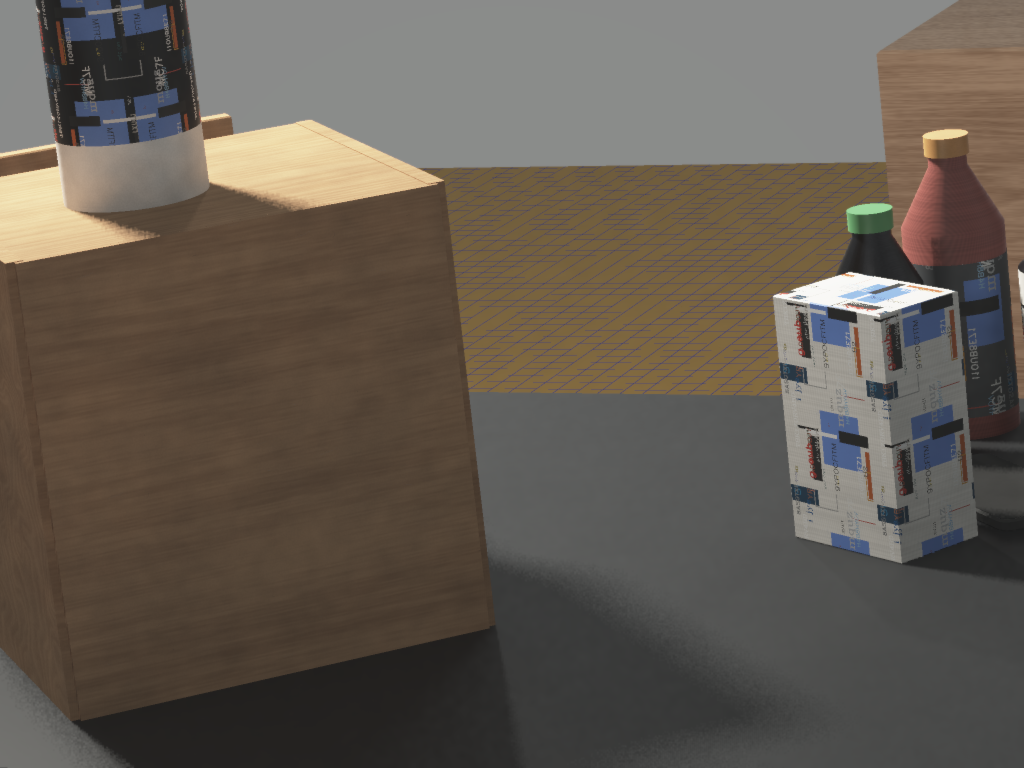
- How much distance separates the camera from the bottle near (970, 265)?
1) 1.8 meters
2) 4.2 meters
3) 2.7 meters
4) 1.2 meters
- 3
- How much distance separates the camera from the point at (432, 578)?
1) 1.2 meters
2) 2.5 meters
- 2
- How much distance separates the camera from the point at (199, 401)?
1) 0.9 meters
2) 0.5 meters
3) 1.5 meters
4) 2.4 meters
- 4
- How much distance separates the camera from the box near (876, 416)?
1) 11.3 meters
2) 4.1 meters
3) 6.8 meters
4) 2.5 meters
- 4
